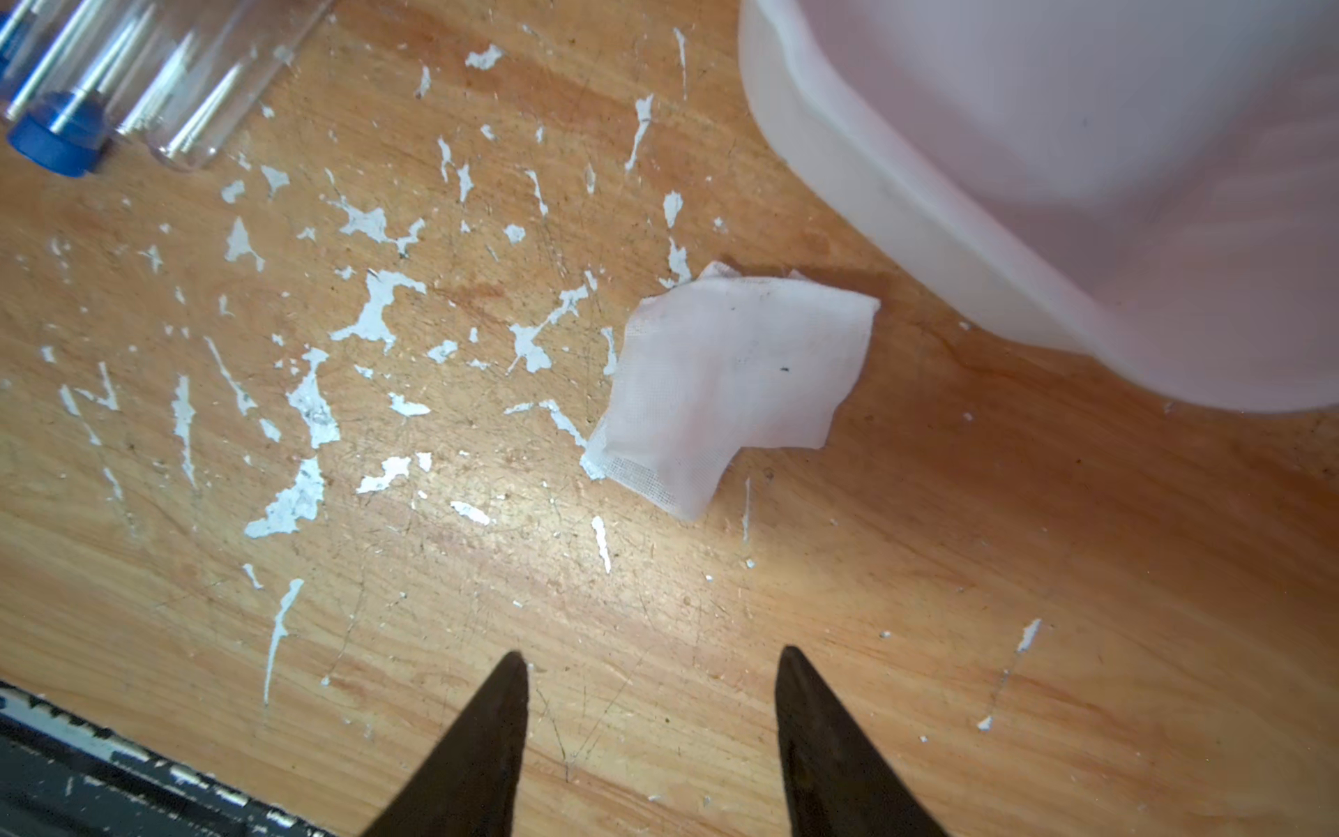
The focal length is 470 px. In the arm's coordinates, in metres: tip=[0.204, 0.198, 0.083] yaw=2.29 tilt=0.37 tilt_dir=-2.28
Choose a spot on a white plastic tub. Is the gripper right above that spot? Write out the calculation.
White plastic tub: pixel (1085, 158)
Going straight down, the gripper lands at: (668, 543)
Error right in the picture ≈ 0.123 m
Error up in the picture ≈ 0.116 m
Picture right, in the arm's axes = (cos(yaw), sin(yaw)) = (cos(2.29), sin(2.29)) = (-0.659, 0.752)
Picture up, in the arm's axes = (-sin(yaw), cos(yaw)) = (-0.752, -0.659)
Move = error right × picture right + error up × picture up = 0.123 × (-0.659, 0.752) + 0.116 × (-0.752, -0.659) = (-0.168, 0.016) m
Goal = tip + move = (0.204, 0.198) + (-0.168, 0.016) = (0.036, 0.214) m
Distance to move = √((-0.168)² + 0.016²) = 0.169 m
Lined up (within 0.02 m)? 0.169 ≥ 0.02, so no
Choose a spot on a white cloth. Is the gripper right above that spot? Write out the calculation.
White cloth: pixel (741, 358)
Going straight down, the gripper lands at: (668, 543)
Error right in the picture ≈ 0.022 m
Error up in the picture ≈ 0.060 m
Picture right, in the arm's axes = (cos(yaw), sin(yaw)) = (cos(2.29), sin(2.29)) = (-0.659, 0.752)
Picture up, in the arm's axes = (-sin(yaw), cos(yaw)) = (-0.752, -0.659)
Move = error right × picture right + error up × picture up = 0.022 × (-0.659, 0.752) + 0.060 × (-0.752, -0.659) = (-0.060, -0.023) m
Goal = tip + move = (0.204, 0.198) + (-0.060, -0.023) = (0.144, 0.175) m
Distance to move = √((-0.060)² + (-0.023)²) = 0.064 m
Lined up (within 0.02 m)? 0.064 ≥ 0.02, so no
